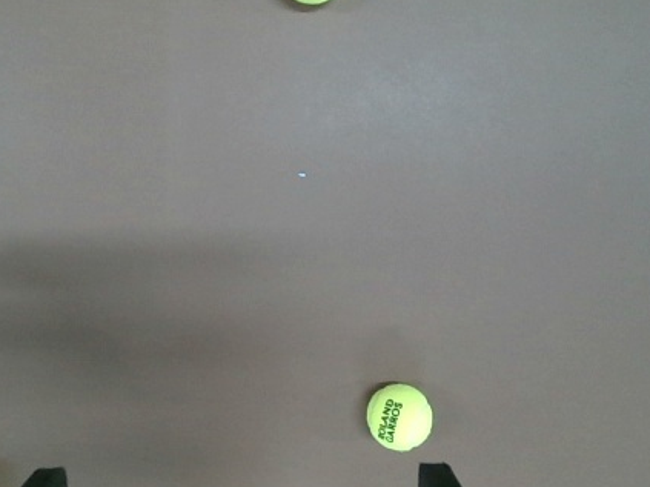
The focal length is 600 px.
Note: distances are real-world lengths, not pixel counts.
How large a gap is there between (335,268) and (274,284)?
6.8cm

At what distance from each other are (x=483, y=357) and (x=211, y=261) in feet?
1.035

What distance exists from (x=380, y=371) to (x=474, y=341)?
0.352 ft

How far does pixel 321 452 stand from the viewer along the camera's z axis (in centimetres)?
67.1

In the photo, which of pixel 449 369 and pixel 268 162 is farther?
pixel 449 369

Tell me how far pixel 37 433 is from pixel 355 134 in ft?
1.603

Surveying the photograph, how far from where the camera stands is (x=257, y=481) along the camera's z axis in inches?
26.47

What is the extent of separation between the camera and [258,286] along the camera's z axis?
63.9 centimetres

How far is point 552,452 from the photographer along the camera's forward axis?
0.686m

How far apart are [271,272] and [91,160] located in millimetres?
223

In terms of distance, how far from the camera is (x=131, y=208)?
2.030 ft

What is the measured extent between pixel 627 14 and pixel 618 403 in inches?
16.29

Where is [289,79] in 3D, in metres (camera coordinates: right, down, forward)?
(-0.037, -0.167, 0.609)

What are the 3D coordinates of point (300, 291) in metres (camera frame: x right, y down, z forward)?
(-0.027, 0.052, 0.642)

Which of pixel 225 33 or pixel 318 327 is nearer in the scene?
pixel 225 33

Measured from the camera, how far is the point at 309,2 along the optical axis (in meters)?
0.572

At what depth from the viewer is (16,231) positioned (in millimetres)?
615

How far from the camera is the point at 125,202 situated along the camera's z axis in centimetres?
61.7

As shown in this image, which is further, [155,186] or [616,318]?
[616,318]

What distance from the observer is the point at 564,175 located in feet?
2.098

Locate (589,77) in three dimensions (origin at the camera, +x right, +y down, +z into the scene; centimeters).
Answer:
(26.8, -16.9, 62.6)
